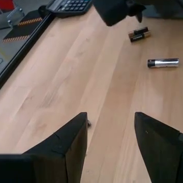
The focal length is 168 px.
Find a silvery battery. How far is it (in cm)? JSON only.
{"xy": [162, 62], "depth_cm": 27.7}
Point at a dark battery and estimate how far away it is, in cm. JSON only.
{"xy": [140, 36], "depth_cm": 34.9}
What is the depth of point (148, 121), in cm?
8.9
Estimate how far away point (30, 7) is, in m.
3.975
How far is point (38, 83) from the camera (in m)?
0.385
